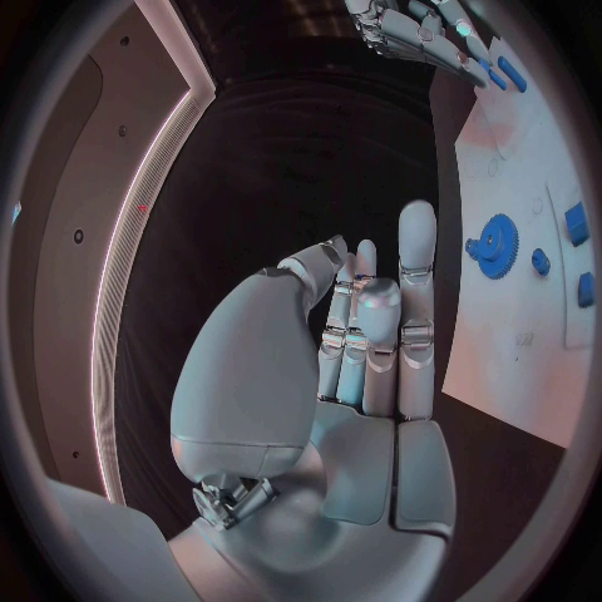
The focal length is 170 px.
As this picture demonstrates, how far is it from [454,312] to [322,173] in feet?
2.036

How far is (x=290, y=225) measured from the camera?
623mm

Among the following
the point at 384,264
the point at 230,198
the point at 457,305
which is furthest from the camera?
the point at 230,198

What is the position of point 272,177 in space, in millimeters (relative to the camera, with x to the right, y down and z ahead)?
(-134, -434, 663)

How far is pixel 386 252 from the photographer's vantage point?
0.541 m

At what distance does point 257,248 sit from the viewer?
0.641 metres

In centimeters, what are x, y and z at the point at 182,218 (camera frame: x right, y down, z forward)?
(-66.4, -36.7, 75.9)

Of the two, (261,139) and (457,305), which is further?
(261,139)

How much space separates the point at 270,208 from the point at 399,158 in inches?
22.76

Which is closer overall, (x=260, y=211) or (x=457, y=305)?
(x=457, y=305)

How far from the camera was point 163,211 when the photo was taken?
0.809m

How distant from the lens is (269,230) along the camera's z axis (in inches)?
25.16

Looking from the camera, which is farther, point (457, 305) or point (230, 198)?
point (230, 198)

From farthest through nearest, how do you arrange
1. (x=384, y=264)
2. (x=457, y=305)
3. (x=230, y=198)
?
(x=230, y=198), (x=384, y=264), (x=457, y=305)

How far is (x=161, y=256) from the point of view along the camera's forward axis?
2.520 feet

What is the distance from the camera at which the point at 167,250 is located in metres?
0.761

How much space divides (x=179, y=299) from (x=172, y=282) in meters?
0.102

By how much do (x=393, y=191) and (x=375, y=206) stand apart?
0.099m

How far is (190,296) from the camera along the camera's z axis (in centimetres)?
69.6

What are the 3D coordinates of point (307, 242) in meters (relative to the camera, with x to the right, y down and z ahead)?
(0.015, -0.172, 0.603)

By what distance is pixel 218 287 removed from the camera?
664 millimetres

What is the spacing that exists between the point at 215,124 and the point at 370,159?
1.019 meters

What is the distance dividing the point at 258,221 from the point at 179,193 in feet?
2.083
